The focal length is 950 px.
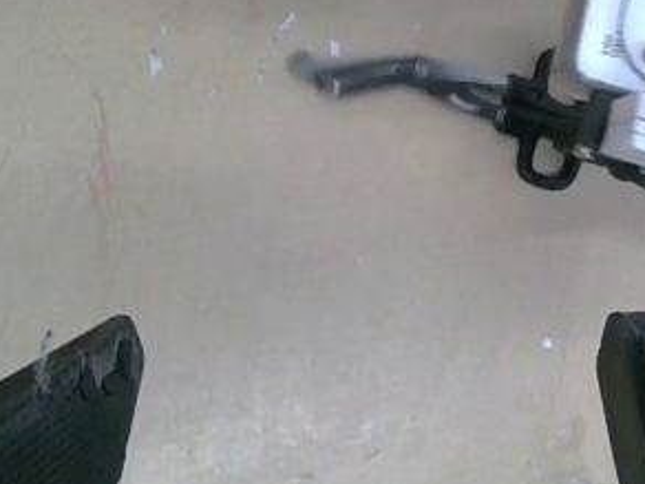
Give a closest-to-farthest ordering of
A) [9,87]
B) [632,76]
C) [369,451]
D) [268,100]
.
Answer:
[632,76], [9,87], [268,100], [369,451]

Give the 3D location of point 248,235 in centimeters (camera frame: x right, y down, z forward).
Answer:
(-2.7, -0.3, 36.6)

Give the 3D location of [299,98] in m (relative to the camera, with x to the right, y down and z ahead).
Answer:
(-0.008, -0.056, 0.370)

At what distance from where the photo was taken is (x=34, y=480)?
113 millimetres

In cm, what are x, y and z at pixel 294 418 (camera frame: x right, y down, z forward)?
(-0.9, 6.8, 37.9)

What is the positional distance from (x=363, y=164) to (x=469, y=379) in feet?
0.346

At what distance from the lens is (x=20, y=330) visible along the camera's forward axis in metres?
0.336

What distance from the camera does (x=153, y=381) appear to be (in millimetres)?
355

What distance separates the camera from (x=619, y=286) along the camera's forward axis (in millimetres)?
442

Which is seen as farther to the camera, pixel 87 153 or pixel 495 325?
pixel 495 325

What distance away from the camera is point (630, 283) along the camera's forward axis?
0.445 metres

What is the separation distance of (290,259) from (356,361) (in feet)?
0.168

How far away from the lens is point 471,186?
40.5 centimetres

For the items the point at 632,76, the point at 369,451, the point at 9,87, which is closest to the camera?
the point at 632,76

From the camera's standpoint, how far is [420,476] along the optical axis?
0.404 m

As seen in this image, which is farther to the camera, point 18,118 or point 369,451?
point 369,451

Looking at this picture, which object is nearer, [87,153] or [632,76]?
[632,76]

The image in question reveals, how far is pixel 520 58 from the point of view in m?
0.410

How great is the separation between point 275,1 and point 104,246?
0.111 m

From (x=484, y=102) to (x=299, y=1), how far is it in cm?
9.3

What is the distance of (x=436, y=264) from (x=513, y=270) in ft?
0.131

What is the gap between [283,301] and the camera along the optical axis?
0.373 metres

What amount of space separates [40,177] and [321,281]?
111 millimetres
